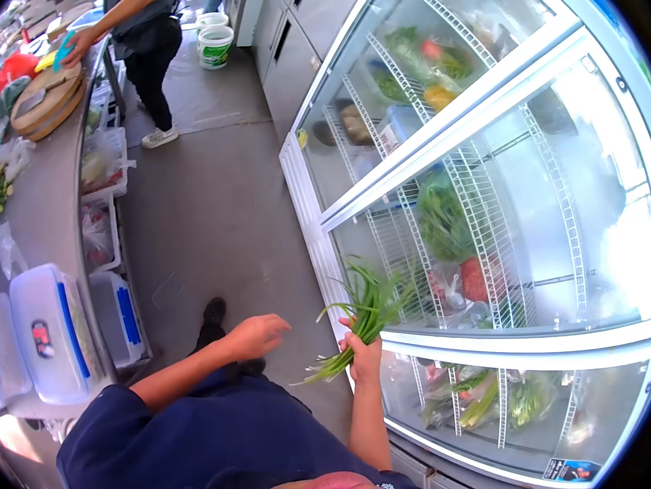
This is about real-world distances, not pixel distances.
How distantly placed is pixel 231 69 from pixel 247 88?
26.9 centimetres

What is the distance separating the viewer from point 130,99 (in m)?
1.269

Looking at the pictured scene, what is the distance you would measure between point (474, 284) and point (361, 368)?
0.642 meters

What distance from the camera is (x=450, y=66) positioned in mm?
640

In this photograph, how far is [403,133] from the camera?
751 millimetres

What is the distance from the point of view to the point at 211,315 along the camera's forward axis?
120.5 cm

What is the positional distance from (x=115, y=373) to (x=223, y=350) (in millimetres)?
493

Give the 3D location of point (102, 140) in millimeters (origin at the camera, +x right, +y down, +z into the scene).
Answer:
(-1100, -512, 789)

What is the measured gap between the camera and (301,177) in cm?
133.8

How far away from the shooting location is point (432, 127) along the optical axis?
1.859 ft

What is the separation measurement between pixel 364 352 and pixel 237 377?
11.24 inches

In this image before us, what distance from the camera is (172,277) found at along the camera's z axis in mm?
1272

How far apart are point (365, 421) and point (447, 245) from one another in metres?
0.613

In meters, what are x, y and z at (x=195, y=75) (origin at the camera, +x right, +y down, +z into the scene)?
(-1.071, -1.420, 1.539)

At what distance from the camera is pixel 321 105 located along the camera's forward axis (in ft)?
3.613

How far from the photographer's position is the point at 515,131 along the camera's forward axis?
683 mm

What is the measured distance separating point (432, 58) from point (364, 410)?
1.026 m

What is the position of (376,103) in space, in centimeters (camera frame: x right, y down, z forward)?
(20.0, -52.4, 81.9)
